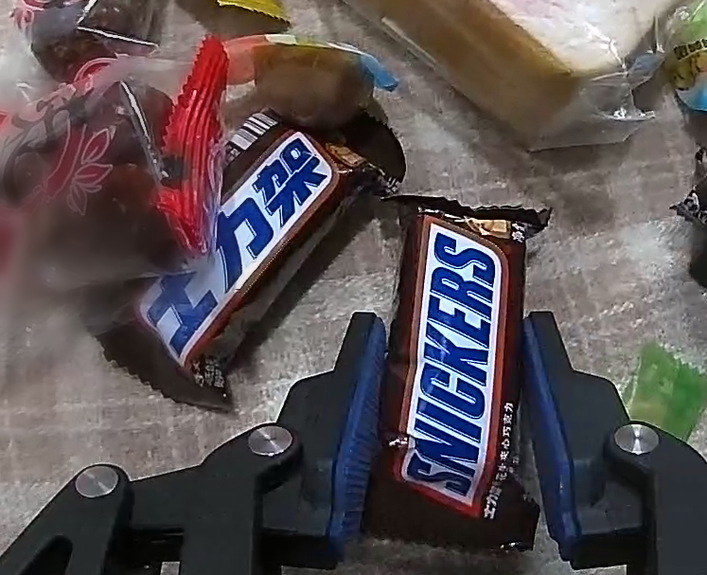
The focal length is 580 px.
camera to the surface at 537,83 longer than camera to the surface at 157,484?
Yes

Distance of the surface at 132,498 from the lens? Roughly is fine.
That's 3 inches.

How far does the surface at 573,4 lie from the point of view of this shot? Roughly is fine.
The surface at 573,4 sits about 5 inches away.

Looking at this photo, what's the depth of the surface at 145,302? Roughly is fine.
I'd estimate 4 inches.

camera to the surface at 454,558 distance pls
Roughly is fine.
Estimated at 5 inches.

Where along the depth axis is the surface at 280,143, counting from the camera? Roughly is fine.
Roughly 5 inches.

